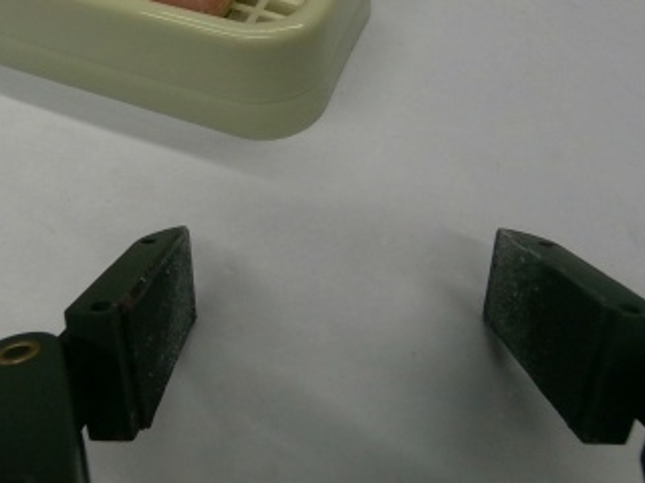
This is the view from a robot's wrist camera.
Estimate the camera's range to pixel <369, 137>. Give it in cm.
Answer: 13.2 cm
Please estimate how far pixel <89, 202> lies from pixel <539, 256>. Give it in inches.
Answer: 4.3 in
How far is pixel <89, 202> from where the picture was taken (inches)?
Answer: 4.5 in
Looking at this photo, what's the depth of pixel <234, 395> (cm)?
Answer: 9.5 cm
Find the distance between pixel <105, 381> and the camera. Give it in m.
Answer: 0.061 m
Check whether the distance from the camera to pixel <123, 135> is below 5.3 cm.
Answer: No
